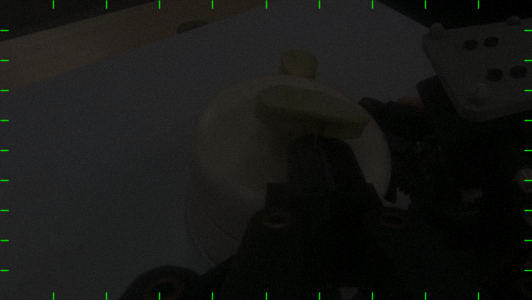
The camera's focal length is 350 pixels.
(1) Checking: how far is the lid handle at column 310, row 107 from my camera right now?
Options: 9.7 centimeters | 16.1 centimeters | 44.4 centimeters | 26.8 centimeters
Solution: 9.7 centimeters
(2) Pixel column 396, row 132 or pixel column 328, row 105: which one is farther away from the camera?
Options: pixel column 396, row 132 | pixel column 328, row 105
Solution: pixel column 396, row 132
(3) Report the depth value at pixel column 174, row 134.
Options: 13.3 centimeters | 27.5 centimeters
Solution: 27.5 centimeters
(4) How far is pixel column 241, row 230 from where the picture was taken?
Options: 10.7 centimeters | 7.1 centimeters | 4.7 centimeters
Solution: 10.7 centimeters
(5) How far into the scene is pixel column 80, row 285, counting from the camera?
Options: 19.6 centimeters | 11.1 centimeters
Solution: 19.6 centimeters
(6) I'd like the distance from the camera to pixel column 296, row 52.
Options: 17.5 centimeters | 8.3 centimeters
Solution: 17.5 centimeters
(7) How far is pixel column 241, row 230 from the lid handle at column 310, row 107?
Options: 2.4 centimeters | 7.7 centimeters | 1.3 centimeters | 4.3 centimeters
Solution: 4.3 centimeters
